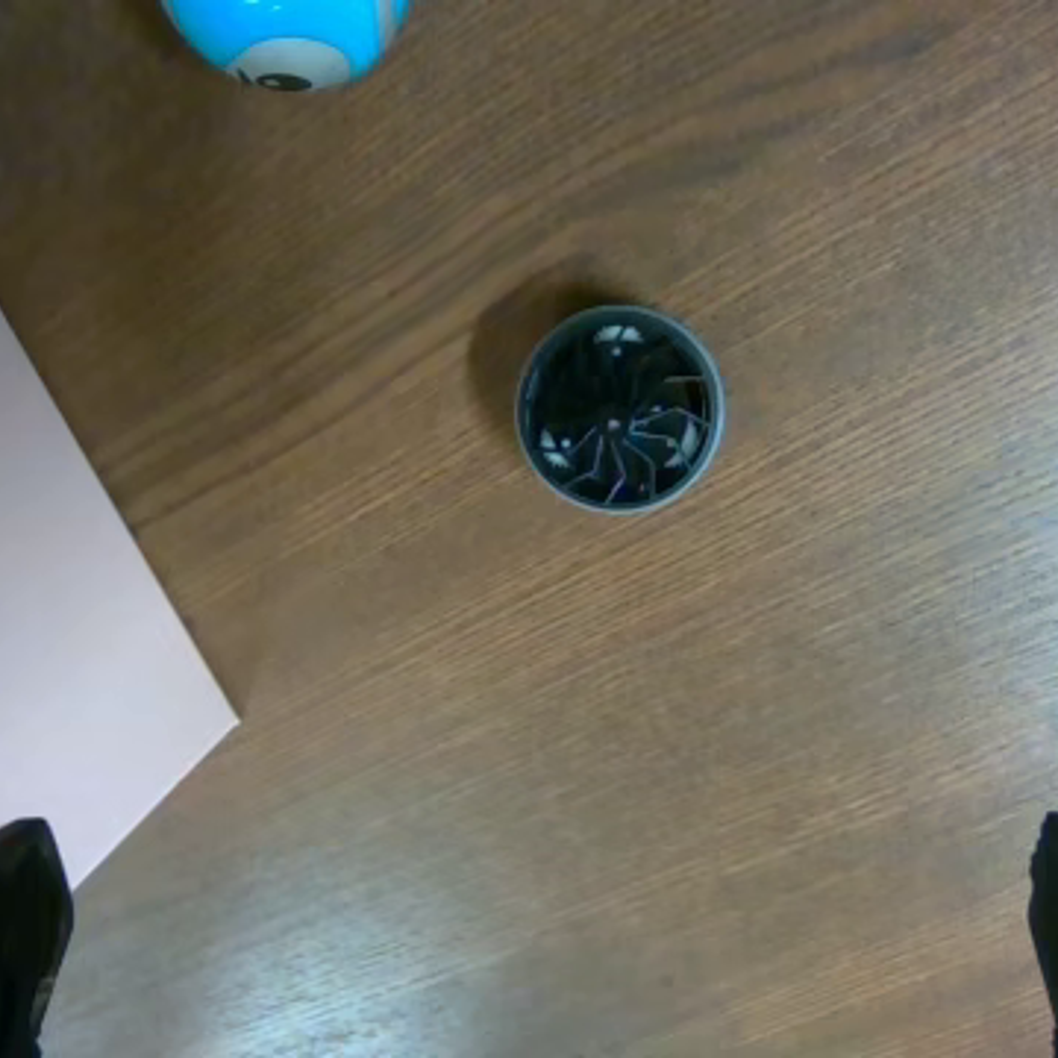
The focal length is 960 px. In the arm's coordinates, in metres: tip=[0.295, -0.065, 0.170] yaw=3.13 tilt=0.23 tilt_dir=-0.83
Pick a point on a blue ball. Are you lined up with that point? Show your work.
Blue ball: at (292, 45)
Going straight down, the gripper lands at: (624, 506)
Error right in the picture ≈ -0.072 m
Error up in the picture ≈ 0.106 m
Picture right, in the arm's axes = (cos(yaw), sin(yaw)) = (cos(3.13), sin(3.13)) = (-1.000, 0.012)
Picture up, in the arm's axes = (-sin(yaw), cos(yaw)) = (-0.012, -1.000)
Move = error right * picture right + error up * picture up = -0.072 * (-1.000, 0.012) + 0.106 * (-0.012, -1.000) = (0.071, -0.107) m
Target = tip + move = (0.295, -0.065) + (0.071, -0.107) = (0.366, -0.172) m
Length of the move = sqrt(0.071^2 + (-0.107)^2) = 0.128 m
Lined up (within 0.02 m)? 0.128 >= 0.02, so no
